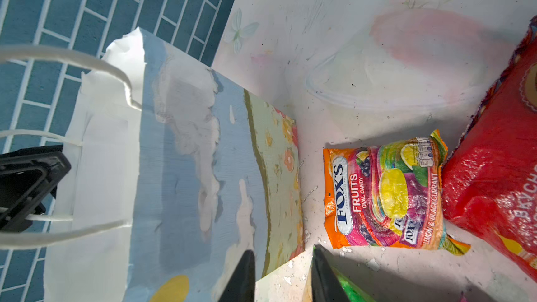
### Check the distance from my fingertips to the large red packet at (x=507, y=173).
It's 21.0 cm.

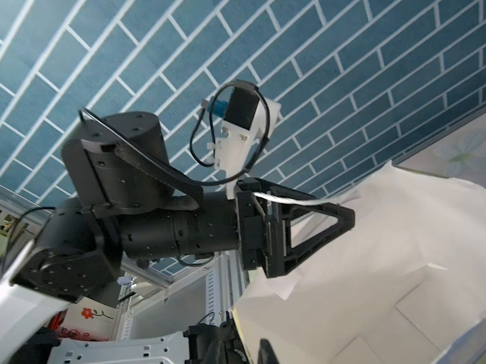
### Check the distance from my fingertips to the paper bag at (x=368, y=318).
It's 35.6 cm.

